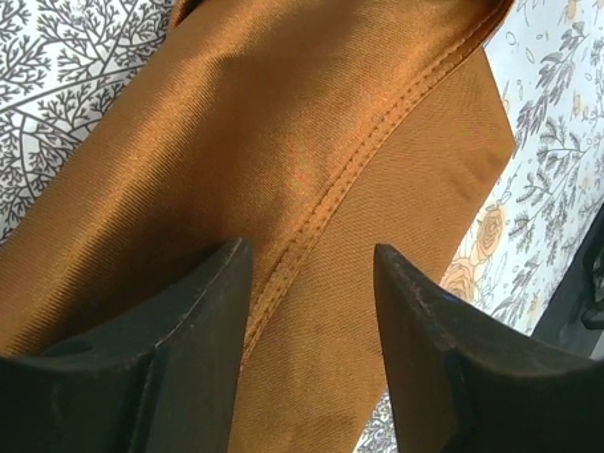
Q1. How far into the scene is the cloth at pixel (315,116), counting from the camera?
a. 155 mm b. 337 mm
A1. a

